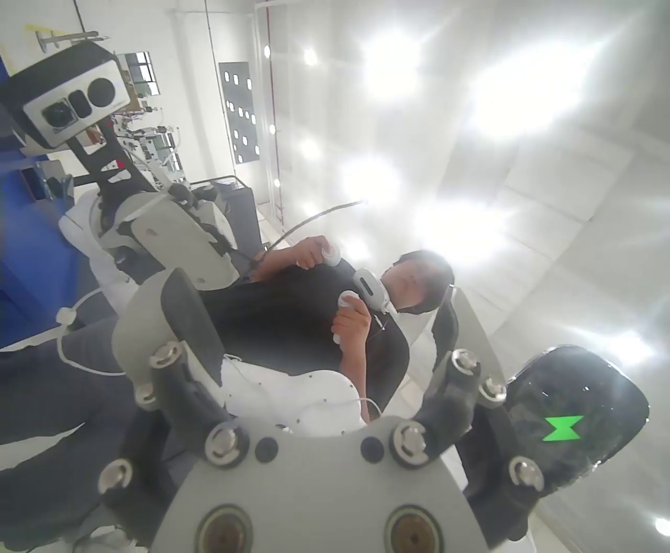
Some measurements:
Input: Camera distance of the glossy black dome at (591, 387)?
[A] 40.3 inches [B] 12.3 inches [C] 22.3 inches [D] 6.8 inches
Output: B
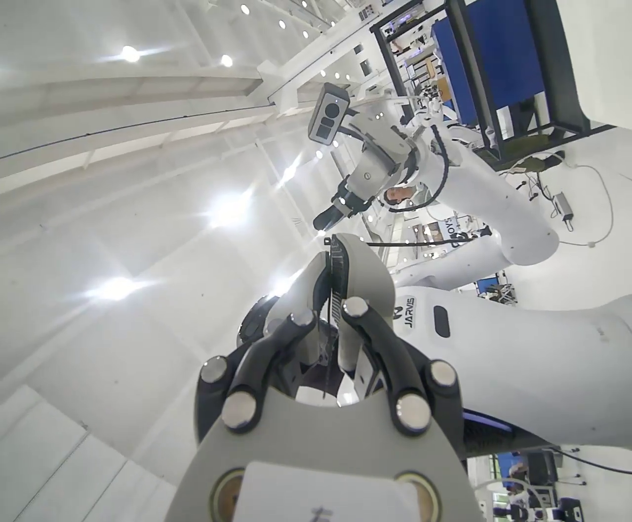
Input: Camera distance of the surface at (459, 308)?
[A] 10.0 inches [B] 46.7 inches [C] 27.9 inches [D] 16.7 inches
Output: D
